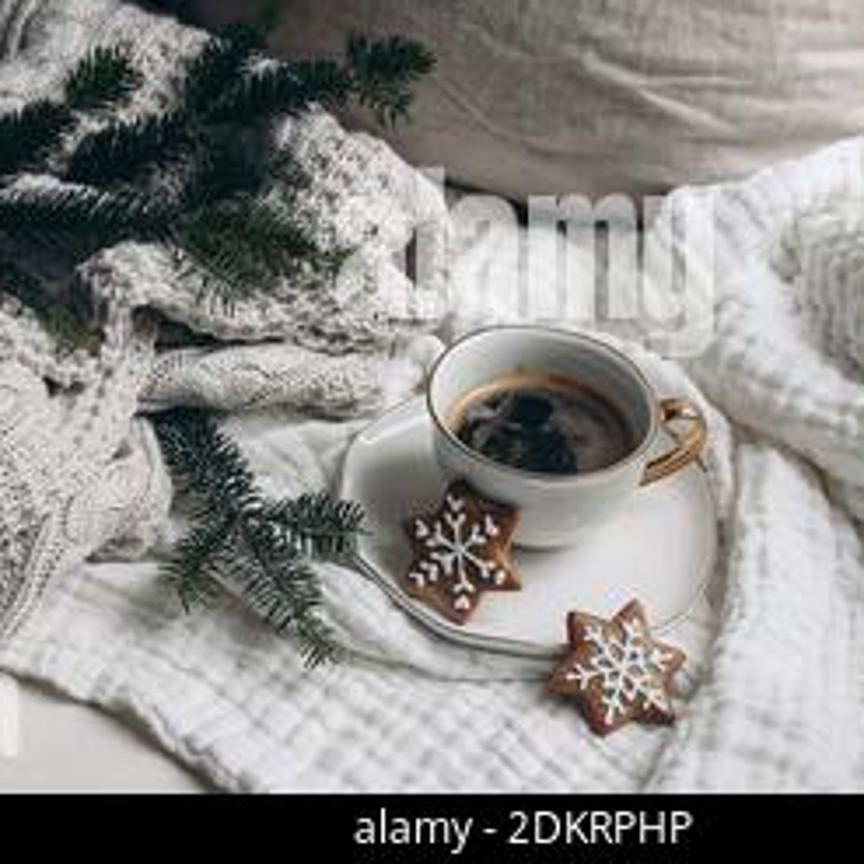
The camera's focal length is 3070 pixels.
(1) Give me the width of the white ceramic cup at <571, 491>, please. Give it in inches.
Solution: 3.5
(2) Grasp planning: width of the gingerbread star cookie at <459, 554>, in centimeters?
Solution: 4.8
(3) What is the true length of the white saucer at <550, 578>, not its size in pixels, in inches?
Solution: 6.0
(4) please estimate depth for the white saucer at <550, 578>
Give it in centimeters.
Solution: 122.9
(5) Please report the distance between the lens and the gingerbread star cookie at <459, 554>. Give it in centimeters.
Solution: 120.7
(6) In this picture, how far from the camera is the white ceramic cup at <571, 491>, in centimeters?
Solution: 119.9
